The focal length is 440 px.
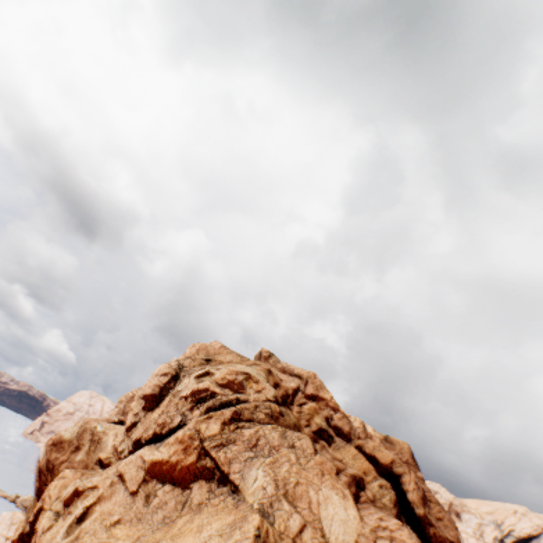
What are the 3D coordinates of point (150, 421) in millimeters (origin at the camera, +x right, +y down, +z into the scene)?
(-9231, 11896, 31832)

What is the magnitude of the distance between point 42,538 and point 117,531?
21.0 feet

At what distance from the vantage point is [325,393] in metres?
39.1

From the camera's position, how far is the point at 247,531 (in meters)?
24.9

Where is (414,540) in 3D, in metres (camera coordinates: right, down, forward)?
(9.99, 19.81, 31.88)

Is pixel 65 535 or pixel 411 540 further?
pixel 411 540

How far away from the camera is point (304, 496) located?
94.5 ft

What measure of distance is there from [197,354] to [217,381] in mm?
5293

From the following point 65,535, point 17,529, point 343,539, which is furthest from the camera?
point 17,529

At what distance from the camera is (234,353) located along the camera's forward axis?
40.0 metres

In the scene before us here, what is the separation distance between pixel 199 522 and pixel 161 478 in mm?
4097

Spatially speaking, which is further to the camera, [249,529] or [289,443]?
[289,443]

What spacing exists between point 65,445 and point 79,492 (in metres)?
18.9

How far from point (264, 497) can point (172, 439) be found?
7178 millimetres

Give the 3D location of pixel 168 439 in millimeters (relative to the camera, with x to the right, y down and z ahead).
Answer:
(-7329, 12353, 29714)

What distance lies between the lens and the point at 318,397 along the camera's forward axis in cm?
3867

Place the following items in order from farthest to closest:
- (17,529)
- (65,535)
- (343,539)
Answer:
(17,529)
(343,539)
(65,535)

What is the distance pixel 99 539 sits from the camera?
958 inches

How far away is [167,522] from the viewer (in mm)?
26247

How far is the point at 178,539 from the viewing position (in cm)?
2470

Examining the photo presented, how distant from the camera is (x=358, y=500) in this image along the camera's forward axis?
33271 mm

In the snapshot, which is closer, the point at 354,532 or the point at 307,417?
the point at 354,532

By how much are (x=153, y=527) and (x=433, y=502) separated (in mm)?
28431
